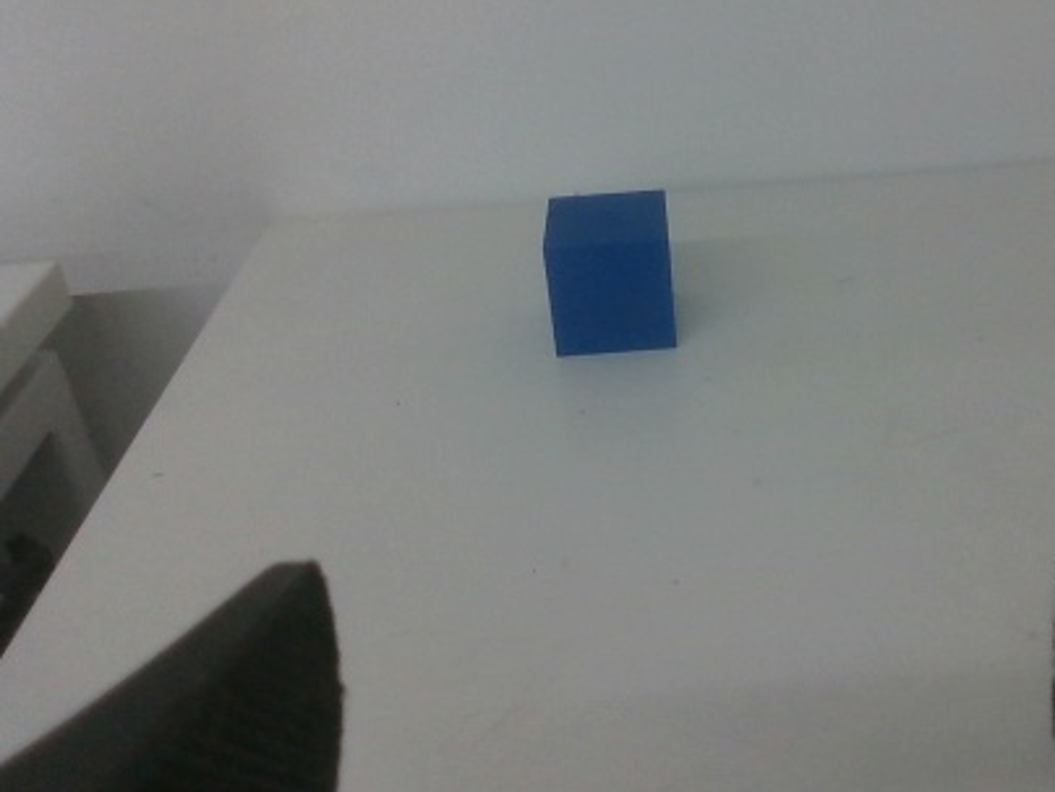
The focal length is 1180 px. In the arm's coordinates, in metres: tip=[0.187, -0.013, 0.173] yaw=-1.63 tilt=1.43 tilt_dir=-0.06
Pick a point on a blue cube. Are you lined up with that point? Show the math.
Blue cube: at (612, 273)
Going straight down, the gripper lands: below the picture
Gap right in the picture: about -0.031 m
Gap up in the picture: about 0.335 m
Picture right, in the arm's axes = (cos(yaw), sin(yaw)) = (cos(-1.63), sin(-1.63)) = (-0.059, -0.998)
Picture up, in the arm's axes = (-sin(yaw), cos(yaw)) = (0.998, -0.059)
Move = gap right * picture right + gap up * picture up = -0.031 * (-0.059, -0.998) + 0.335 * (0.998, -0.059) = (0.336, 0.011) m
Target = tip + move = (0.187, -0.013) + (0.336, 0.011) = (0.523, -0.002) m
Distance to move = sqrt(0.336^2 + 0.011^2) = 0.336 m
Lined up (within 0.02 m)? 0.336 >= 0.02, so no
